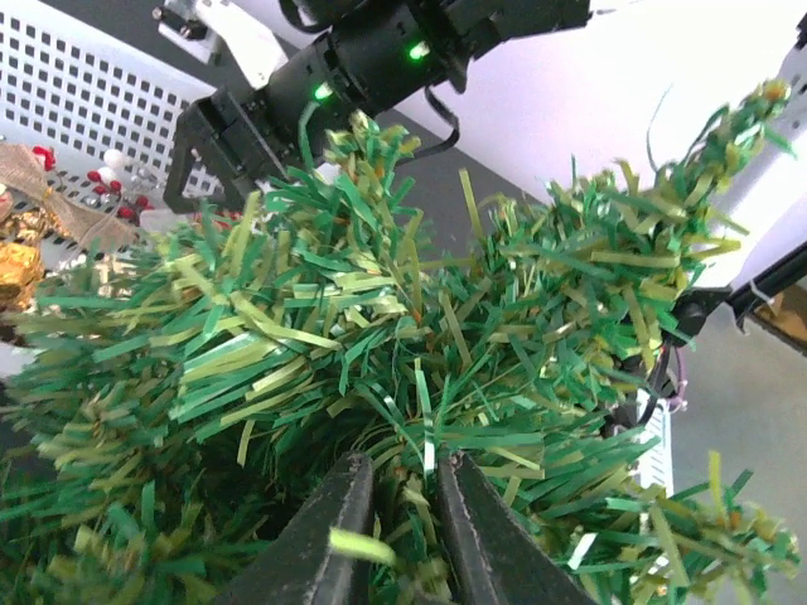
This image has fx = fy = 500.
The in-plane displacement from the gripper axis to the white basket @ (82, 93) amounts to 0.245 meters to the left and 0.056 meters up.
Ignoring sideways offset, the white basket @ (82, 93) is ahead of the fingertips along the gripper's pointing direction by 0.320 meters.
